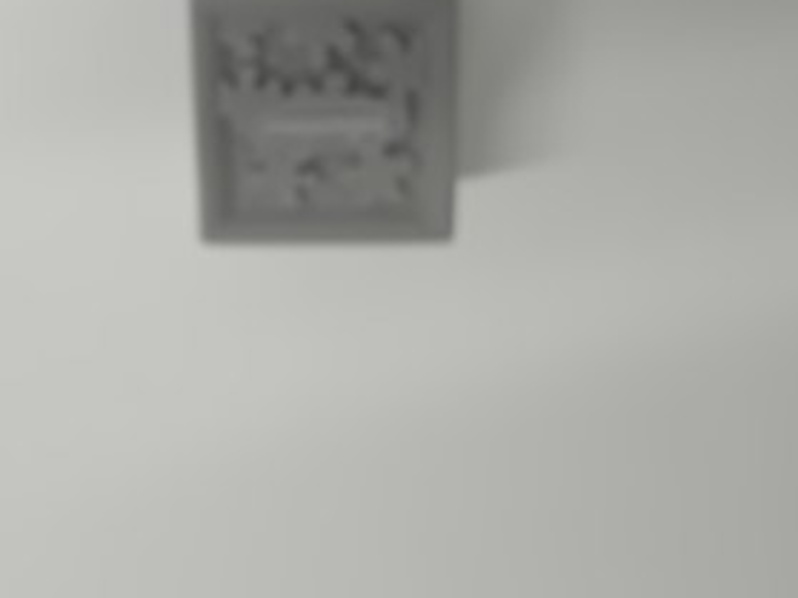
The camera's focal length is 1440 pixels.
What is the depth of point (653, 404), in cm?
37.5
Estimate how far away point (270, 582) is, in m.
0.39
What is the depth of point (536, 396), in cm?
37.5
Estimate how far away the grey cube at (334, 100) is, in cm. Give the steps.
Physical size ≈ 5.3 cm
Edge pixels: (198, 100), (453, 100)
Size in the image = 453 − 198 = 255 px
Distance = focal length × physical size / size in the image = 1440 × 5.3 / 255 = 29.9 cm
